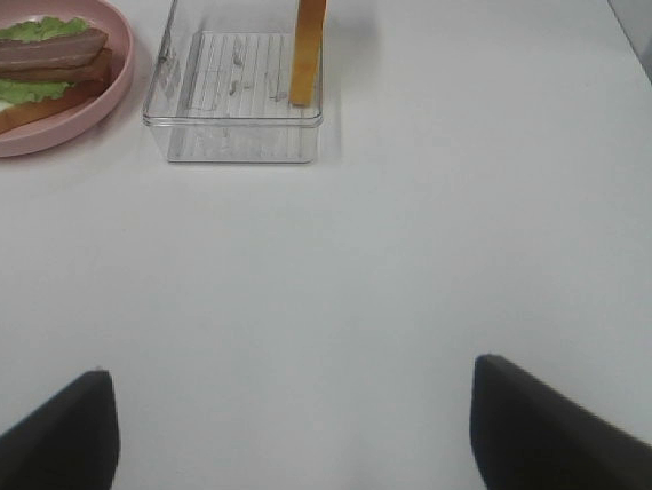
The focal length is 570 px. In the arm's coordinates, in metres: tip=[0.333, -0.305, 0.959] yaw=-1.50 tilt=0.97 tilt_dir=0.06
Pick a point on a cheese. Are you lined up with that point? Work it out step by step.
Cheese: at (312, 25)
Going straight down, the gripper lands: below the image
Gap right in the image ≈ 0.028 m
Gap up in the image ≈ 0.334 m
Image right, in the arm's axes = (cos(yaw), sin(yaw)) = (cos(-1.50), sin(-1.50)) = (0.071, -0.997)
Image up, in the arm's axes = (-sin(yaw), cos(yaw)) = (0.997, 0.071)
Move = gap right × image right + gap up × image up = 0.028 × (0.071, -0.997) + 0.334 × (0.997, 0.071) = (0.335, -0.004) m
Goal = tip + move = (0.333, -0.305) + (0.335, -0.004) = (0.668, -0.309) m
Distance to move = √(0.335² + (-0.004)²) = 0.335 m
Lined up (within 0.02 m)? 0.335 ≥ 0.02, so no
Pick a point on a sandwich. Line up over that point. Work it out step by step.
Sandwich: at (36, 69)
Going straight down, the gripper lands: below the image
Gap right in the image ≈ -0.189 m
Gap up in the image ≈ 0.342 m
Image right, in the arm's axes = (cos(yaw), sin(yaw)) = (cos(-1.50), sin(-1.50)) = (0.071, -0.997)
Image up, in the arm's axes = (-sin(yaw), cos(yaw)) = (0.997, 0.071)
Move = gap right × image right + gap up × image up = -0.189 × (0.071, -0.997) + 0.342 × (0.997, 0.071) = (0.328, 0.213) m
Goal = tip + move = (0.333, -0.305) + (0.328, 0.213) = (0.661, -0.092) m
Distance to move = √(0.328² + 0.213²) = 0.391 m
Already lined up (within 0.02 m)? 0.391 ≥ 0.02, so no
